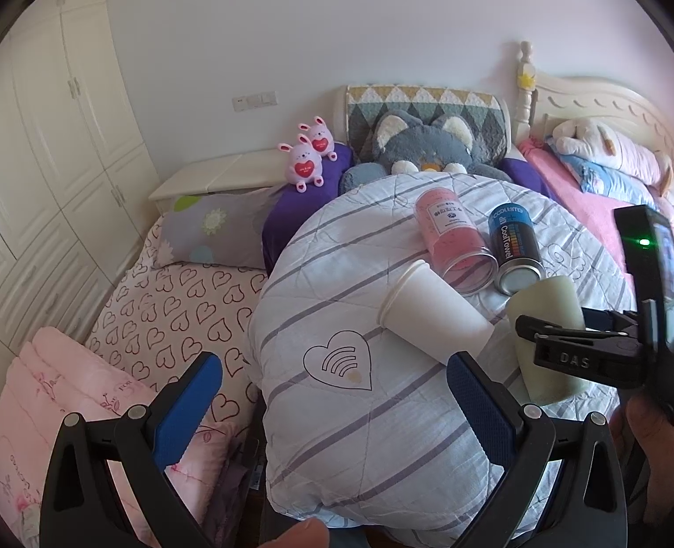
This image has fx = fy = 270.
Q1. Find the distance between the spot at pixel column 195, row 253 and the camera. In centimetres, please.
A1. 100.7 cm

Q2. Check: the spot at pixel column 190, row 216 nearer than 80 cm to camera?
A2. No

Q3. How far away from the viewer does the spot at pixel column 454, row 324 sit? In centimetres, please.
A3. 20.4 cm

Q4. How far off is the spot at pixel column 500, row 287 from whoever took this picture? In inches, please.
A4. 10.7 in

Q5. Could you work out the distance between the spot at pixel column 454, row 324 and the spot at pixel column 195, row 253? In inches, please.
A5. 41.6 in

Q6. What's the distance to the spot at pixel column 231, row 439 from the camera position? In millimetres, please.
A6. 554 mm

